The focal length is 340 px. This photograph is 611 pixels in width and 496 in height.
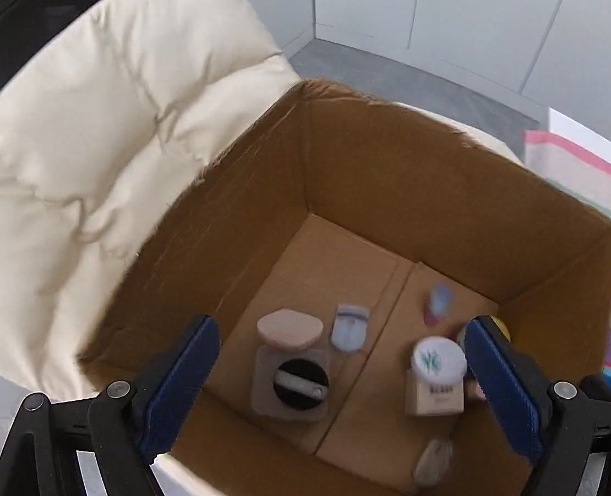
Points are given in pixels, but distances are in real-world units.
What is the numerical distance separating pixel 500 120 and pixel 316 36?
85.6 centimetres

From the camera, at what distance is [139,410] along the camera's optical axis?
0.221ft

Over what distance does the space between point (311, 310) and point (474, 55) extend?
3.680ft

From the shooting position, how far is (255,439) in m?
0.276

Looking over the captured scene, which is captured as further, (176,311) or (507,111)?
(507,111)

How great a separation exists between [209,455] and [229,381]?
183mm

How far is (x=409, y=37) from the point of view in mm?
1051

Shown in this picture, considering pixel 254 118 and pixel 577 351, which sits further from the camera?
pixel 254 118

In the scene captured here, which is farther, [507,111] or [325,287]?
[507,111]

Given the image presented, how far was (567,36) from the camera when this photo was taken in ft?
2.186

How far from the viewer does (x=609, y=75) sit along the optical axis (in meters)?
0.659

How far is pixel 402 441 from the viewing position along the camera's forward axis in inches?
12.45

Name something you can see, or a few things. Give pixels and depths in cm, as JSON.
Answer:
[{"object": "brown cardboard box", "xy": [398, 180], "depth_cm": 29.6}, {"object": "cream cushioned chair", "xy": [67, 164], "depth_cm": 26.5}, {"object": "grey-blue curler case", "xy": [350, 327], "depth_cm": 36.9}, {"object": "beige carton", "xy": [434, 398], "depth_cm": 29.5}, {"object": "pink cap", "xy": [439, 302], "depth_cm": 36.2}, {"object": "pink puff", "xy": [288, 331], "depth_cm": 34.2}]

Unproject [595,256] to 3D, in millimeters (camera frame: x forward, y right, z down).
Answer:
(202, 235, 11)

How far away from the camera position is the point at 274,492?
0.167 metres

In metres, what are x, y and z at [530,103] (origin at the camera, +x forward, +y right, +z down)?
(0.969, 0.830, -0.536)

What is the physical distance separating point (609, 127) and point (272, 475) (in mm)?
1411

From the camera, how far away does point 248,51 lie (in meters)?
0.355
